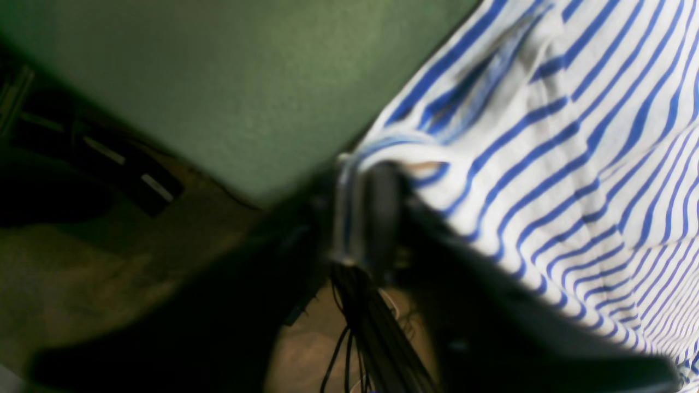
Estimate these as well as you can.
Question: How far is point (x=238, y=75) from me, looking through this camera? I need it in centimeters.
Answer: ~12.2 centimeters

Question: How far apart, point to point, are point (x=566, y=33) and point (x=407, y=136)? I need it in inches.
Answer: ~3.6 inches

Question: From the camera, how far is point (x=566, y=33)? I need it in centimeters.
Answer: ~13.8 centimeters

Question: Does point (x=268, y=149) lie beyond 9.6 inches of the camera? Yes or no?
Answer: No

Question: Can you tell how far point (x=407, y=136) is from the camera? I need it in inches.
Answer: ~5.2 inches

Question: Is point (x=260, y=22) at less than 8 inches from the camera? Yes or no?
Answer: Yes

